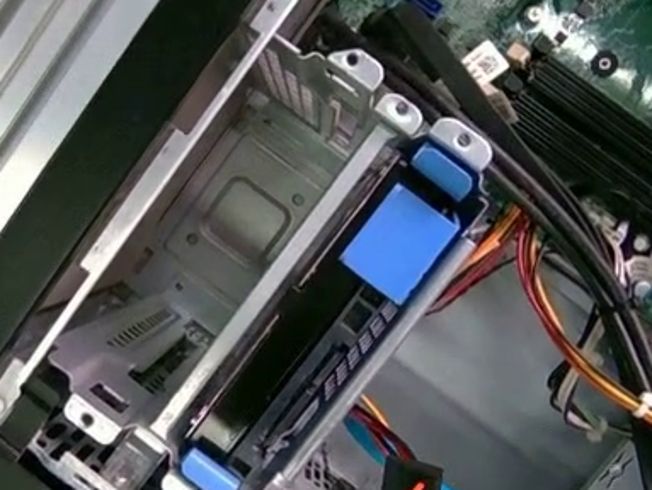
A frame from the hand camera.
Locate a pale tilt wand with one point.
This image doesn't seem to have a pale tilt wand in it.
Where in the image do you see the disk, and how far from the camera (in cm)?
(324, 342), 18.9 cm
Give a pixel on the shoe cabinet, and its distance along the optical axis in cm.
No shoe cabinet in view, so I can't say.
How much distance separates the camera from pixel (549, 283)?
34.1 cm
